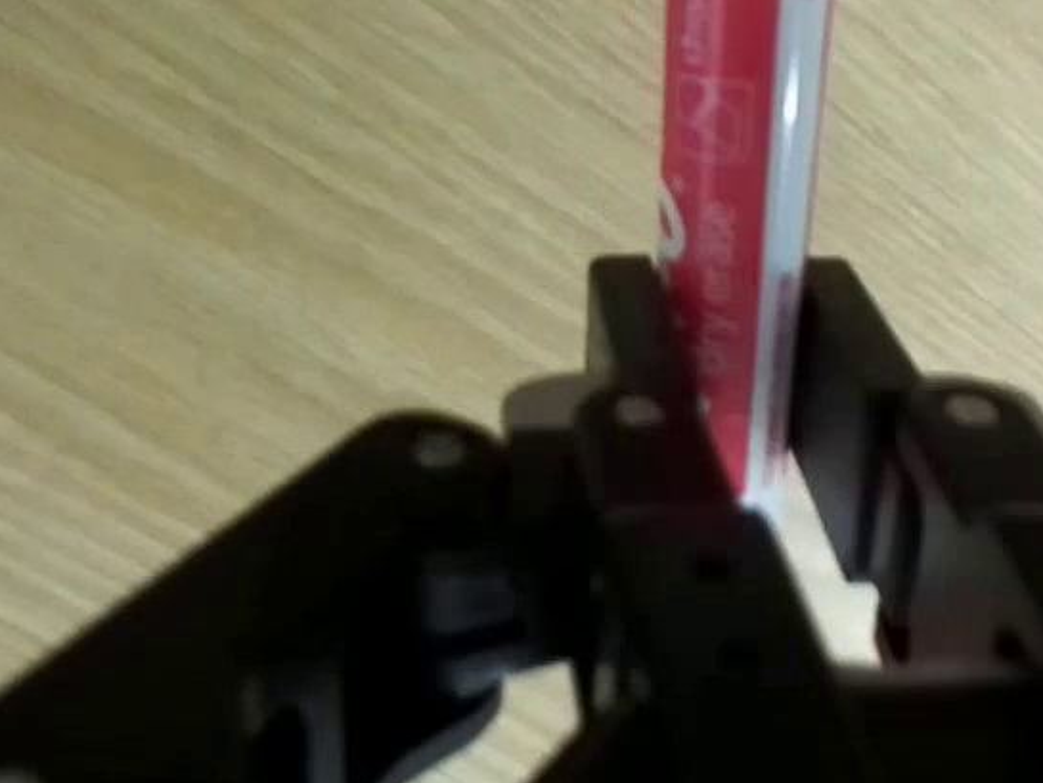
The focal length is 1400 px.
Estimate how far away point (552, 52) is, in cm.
26.1
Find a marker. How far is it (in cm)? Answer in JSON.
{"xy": [751, 20], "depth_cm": 14.2}
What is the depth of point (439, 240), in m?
0.269
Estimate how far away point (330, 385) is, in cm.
27.4
